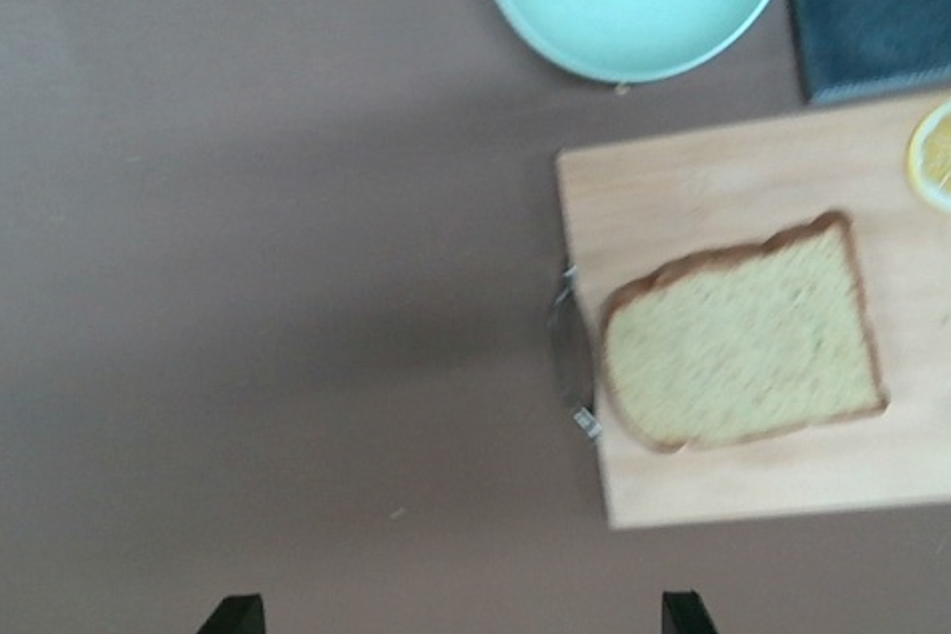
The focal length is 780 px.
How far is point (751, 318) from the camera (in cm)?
41.1
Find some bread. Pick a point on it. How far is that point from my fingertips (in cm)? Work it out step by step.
Where the fingertips would meet: pixel (465, 612), depth ≈ 16.4 cm
Bread: pixel (741, 342), depth ≈ 41.7 cm
Forward = object depth - fingertip depth = 41.7 - 16.4 = 25.3 cm
Right of the fingertips ≈ 13.2 cm
Down from the fingertips ≈ -5.3 cm
Straight-line distance = √(forward² + right² + down²) = √(25.3² + 13.2² + (-5.3)²) = 29.0 cm
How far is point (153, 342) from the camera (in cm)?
48.3
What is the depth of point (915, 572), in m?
0.49
